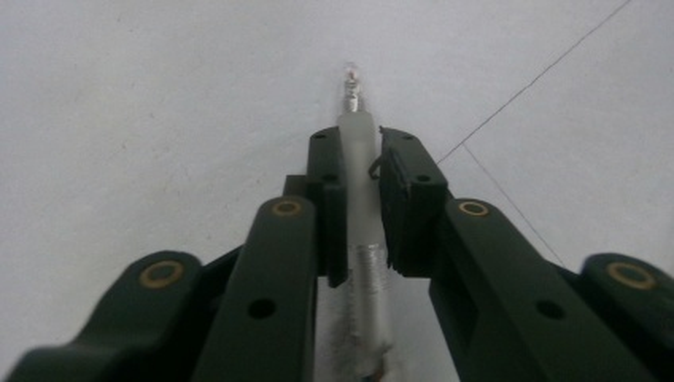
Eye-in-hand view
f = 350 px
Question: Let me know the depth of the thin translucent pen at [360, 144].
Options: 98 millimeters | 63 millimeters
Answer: 98 millimeters

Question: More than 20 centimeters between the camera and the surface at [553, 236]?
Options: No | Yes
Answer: No

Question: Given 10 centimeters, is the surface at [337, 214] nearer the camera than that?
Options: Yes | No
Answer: Yes

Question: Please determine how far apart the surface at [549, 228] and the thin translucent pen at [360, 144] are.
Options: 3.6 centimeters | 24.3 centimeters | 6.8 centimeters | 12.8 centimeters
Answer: 6.8 centimeters

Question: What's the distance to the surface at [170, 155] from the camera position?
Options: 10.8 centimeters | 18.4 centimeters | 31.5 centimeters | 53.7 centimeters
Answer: 10.8 centimeters

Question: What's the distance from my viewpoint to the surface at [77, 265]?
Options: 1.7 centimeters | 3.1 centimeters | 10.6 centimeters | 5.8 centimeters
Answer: 10.6 centimeters

